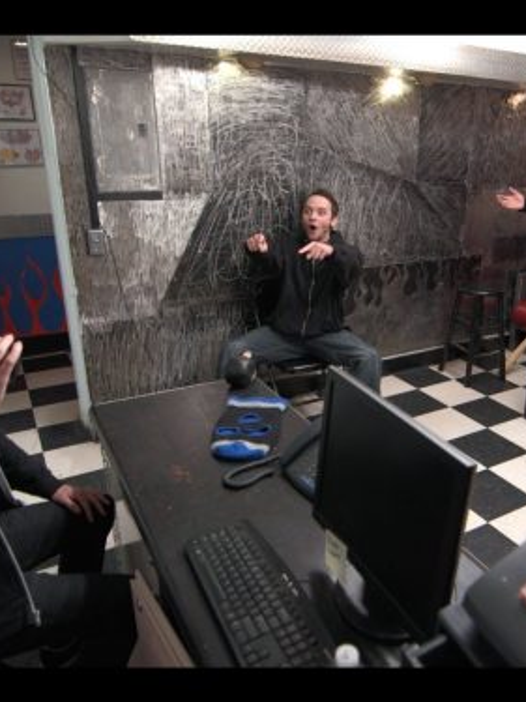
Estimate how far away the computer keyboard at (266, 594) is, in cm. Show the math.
Endpoints: (221, 526), (292, 668)
True span ≈ 28.3 cm
Span in pixels = √((292 - 221)² + (668 - 526)²) = 159 px
Focal length ≈ 580 px
Distance = focal length · true span / span in pixels = 580 · 28.3 / 159 = 103.2 cm
